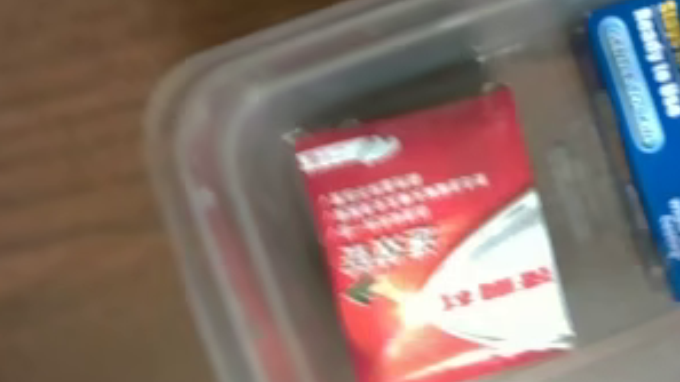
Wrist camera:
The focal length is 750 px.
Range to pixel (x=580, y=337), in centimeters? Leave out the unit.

25.9

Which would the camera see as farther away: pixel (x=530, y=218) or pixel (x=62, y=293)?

pixel (x=62, y=293)

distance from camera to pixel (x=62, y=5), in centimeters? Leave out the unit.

27.5

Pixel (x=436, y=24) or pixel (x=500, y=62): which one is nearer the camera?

pixel (x=436, y=24)

